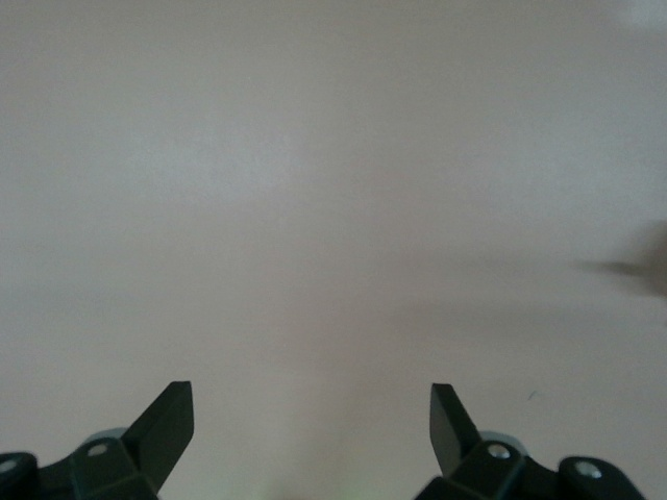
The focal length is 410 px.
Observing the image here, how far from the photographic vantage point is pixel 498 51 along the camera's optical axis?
1.952ft

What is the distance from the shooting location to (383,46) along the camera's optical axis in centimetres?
60.1

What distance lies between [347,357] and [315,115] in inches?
15.42

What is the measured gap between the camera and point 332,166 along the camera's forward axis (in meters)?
0.63

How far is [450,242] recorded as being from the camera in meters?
0.64

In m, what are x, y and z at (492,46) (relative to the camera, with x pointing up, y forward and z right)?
(0.309, 0.594, 0.231)

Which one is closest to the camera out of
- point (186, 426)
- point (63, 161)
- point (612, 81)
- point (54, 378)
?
point (186, 426)

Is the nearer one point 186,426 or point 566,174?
point 186,426

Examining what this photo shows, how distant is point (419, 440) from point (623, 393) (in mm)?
341

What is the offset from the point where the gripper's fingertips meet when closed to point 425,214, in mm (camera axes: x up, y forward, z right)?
(125, 467, 149)

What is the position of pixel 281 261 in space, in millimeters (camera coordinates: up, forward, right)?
(-12, 652, -88)

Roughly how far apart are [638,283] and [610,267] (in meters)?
0.05

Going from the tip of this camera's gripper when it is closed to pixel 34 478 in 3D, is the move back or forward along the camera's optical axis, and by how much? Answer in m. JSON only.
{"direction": "back", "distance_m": 0.065}

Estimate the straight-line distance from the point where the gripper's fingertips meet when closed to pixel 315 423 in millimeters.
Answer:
571

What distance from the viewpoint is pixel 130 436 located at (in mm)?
117

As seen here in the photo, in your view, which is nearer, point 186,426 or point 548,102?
point 186,426

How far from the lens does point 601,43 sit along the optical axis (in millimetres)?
587

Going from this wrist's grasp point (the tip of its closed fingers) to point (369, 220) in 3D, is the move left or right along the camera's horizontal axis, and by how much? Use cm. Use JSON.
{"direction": "right", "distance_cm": 6.2}

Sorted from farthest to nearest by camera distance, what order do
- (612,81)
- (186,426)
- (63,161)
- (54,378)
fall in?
1. (54,378)
2. (63,161)
3. (612,81)
4. (186,426)

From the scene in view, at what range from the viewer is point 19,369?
69.7 centimetres

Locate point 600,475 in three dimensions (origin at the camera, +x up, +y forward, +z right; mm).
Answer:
(-51, 92, 61)

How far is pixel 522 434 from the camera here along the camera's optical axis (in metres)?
0.67

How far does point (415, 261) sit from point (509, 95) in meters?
0.29

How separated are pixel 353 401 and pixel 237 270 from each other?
29.4 cm

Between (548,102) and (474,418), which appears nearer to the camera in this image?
(548,102)

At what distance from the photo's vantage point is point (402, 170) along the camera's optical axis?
624 mm

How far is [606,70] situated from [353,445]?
2.333 feet
